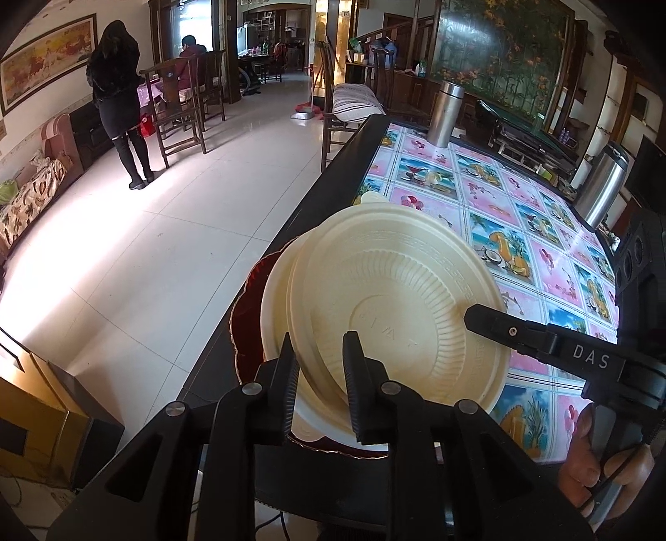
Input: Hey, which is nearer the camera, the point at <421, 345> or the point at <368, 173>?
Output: point at <421, 345>
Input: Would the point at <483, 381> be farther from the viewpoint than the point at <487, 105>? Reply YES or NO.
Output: NO
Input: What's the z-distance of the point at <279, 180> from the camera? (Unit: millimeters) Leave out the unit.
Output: 1746
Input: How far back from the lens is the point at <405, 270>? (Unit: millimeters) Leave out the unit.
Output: 171
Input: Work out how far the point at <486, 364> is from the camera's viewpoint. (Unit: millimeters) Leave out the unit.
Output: 133
